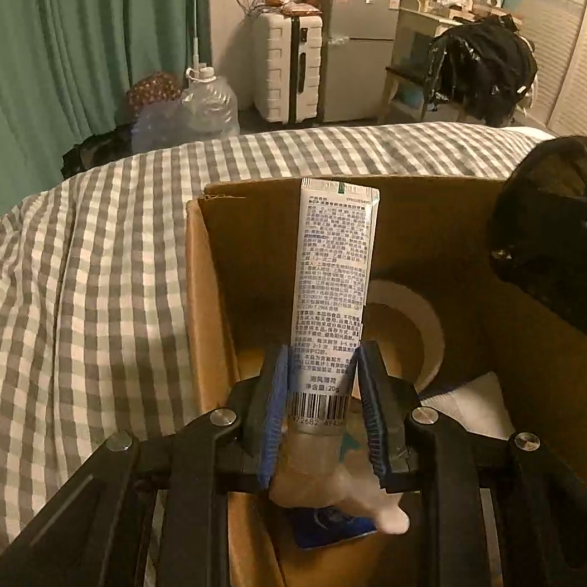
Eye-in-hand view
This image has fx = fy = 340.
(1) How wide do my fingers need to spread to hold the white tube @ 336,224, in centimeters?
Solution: 2.5 cm
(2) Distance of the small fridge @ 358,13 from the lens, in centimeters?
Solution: 136.9 cm
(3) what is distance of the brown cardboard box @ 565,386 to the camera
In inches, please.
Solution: 6.0 in
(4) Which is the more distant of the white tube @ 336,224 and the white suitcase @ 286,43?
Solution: The white suitcase
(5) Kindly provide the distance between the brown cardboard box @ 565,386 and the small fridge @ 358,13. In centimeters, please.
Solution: 179.2 cm
